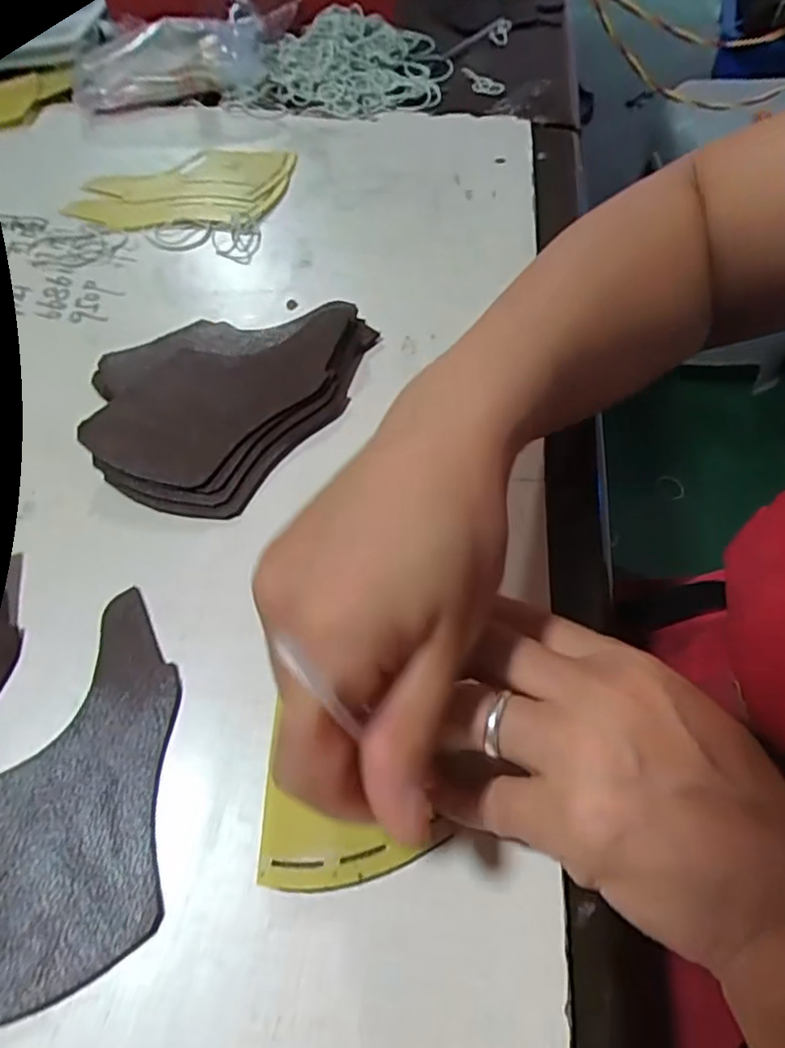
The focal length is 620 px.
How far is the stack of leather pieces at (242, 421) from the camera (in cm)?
33.8
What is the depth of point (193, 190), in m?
0.45
